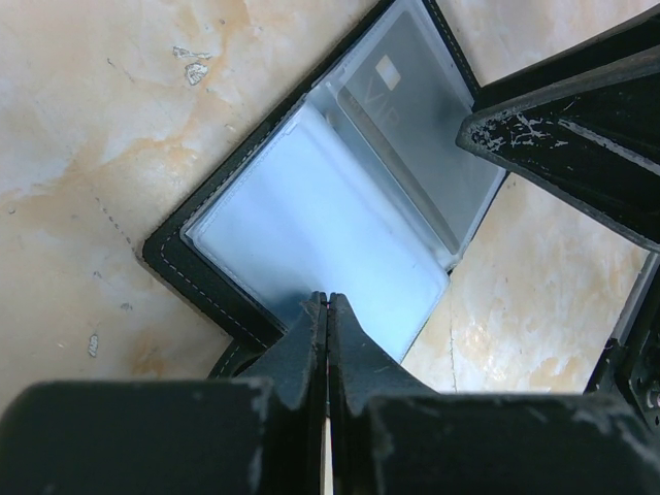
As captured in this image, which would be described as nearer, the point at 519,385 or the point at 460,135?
the point at 460,135

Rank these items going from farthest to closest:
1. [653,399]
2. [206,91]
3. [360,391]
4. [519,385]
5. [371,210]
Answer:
[653,399], [519,385], [371,210], [206,91], [360,391]

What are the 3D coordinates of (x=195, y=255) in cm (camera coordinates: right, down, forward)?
(-4.0, 0.2, 13.2)

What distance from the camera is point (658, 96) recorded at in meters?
0.134

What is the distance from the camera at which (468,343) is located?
210mm

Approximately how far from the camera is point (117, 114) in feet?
0.409

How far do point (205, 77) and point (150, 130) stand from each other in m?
0.025

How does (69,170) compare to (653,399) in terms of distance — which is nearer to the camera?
(69,170)

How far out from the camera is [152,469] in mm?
30

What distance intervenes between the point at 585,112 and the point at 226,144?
4.66 inches

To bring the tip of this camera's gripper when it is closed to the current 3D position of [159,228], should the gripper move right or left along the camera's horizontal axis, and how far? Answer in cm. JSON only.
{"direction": "left", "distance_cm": 4.9}

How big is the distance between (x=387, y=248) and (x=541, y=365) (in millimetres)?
138

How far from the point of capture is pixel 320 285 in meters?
0.156

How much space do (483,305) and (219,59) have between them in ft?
0.526

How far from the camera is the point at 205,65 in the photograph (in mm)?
140

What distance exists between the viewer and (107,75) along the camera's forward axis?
0.405 ft

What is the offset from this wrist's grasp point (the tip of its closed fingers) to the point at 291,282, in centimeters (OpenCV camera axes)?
(-1.2, -0.8, 0.0)

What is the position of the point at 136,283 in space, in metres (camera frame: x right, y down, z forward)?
(-0.056, 0.010, 0.127)

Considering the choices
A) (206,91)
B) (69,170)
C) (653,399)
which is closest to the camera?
(69,170)

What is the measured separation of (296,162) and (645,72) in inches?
4.24

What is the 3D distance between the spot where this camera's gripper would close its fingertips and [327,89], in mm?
76

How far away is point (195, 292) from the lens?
132 millimetres

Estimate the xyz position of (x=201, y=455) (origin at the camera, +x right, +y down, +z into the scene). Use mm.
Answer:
(-9, 15, 31)

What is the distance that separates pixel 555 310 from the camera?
0.837ft

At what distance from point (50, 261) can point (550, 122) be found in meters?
0.160

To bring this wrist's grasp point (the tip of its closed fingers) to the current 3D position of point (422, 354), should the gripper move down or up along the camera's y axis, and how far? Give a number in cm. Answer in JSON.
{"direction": "down", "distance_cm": 2.7}

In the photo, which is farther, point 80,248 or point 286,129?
point 286,129
